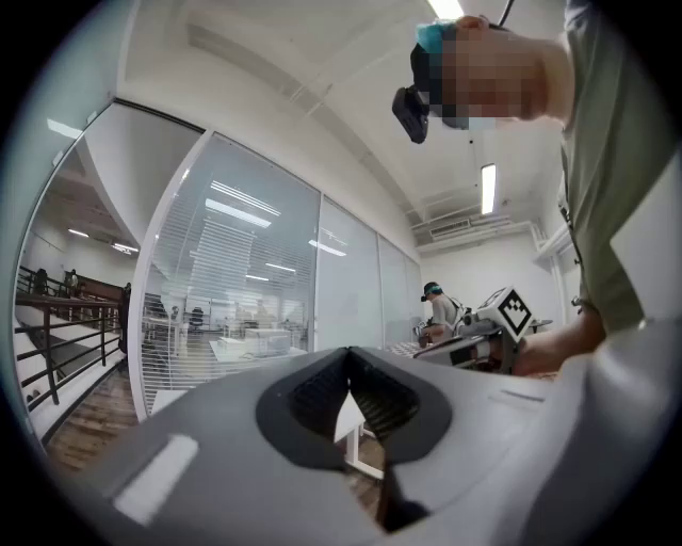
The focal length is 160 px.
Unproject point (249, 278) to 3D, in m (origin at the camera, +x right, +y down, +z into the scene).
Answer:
(-0.561, 0.049, 0.911)

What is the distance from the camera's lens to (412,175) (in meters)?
2.40

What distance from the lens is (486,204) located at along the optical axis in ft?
7.13

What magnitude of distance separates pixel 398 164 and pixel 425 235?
213.9 centimetres

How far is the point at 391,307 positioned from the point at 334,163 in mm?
2054

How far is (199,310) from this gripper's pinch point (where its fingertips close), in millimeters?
942

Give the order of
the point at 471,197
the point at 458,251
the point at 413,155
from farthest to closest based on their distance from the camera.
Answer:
the point at 458,251, the point at 471,197, the point at 413,155

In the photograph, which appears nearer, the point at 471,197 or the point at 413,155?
the point at 413,155

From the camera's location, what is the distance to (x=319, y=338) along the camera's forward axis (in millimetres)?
1187

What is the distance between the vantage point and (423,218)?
3354 mm

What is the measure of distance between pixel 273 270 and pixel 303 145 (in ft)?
4.42

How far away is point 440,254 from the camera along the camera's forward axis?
3.65 m

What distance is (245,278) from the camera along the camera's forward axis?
0.89 metres

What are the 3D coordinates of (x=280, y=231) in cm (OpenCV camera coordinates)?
(-44.1, -28.4, 111.7)

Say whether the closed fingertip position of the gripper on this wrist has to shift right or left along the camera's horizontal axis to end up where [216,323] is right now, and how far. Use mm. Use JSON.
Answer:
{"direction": "left", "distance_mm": 679}

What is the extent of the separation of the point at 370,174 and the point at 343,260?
1.81 m

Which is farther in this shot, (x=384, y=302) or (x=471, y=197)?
(x=471, y=197)

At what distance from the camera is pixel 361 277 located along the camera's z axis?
176.9 cm

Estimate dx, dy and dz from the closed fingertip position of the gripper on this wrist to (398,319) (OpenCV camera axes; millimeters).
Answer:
(855, 688, 2213)

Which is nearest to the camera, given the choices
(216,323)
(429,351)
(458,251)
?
(429,351)

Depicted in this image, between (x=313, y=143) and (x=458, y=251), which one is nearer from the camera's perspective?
(x=313, y=143)

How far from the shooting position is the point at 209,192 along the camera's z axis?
76.0 cm

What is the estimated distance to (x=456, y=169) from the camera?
212.9 centimetres

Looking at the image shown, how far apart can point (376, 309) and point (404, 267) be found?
4.399 ft

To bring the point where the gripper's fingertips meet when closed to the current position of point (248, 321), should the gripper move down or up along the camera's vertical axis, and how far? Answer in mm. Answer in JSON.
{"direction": "down", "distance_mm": 247}

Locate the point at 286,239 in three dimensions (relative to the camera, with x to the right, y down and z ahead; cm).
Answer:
(-40.7, -23.2, 114.1)

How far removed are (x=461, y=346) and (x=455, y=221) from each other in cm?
388.3
